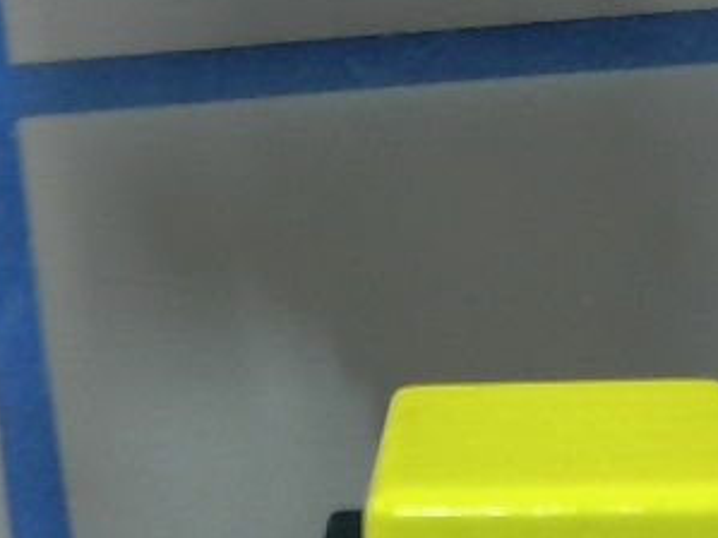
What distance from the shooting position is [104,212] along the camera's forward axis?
8.43 inches

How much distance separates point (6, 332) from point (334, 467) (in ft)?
0.220

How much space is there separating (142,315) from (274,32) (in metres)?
0.059

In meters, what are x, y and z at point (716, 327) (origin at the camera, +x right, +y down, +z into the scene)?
(0.069, 0.011, 0.209)

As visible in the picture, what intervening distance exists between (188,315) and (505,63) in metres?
0.077

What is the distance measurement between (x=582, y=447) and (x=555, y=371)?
0.253 ft

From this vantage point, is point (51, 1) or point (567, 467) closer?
point (567, 467)

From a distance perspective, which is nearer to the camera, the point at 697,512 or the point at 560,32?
the point at 697,512

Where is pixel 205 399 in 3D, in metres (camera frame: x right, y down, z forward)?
(-0.029, 0.025, 0.218)

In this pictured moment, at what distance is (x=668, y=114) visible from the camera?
20.4 centimetres

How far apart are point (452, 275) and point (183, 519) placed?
7.0 centimetres

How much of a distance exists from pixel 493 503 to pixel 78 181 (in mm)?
120

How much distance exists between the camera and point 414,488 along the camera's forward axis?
4.98 inches

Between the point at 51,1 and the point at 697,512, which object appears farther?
the point at 51,1

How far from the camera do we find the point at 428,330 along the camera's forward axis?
213 mm

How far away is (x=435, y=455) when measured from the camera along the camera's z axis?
0.136 meters

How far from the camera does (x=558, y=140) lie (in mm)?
206

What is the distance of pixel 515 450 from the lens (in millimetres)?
137

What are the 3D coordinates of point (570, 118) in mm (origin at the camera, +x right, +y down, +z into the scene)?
(40, -28, 206)

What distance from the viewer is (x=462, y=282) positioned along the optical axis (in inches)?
8.33

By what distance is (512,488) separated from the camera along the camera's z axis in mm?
125
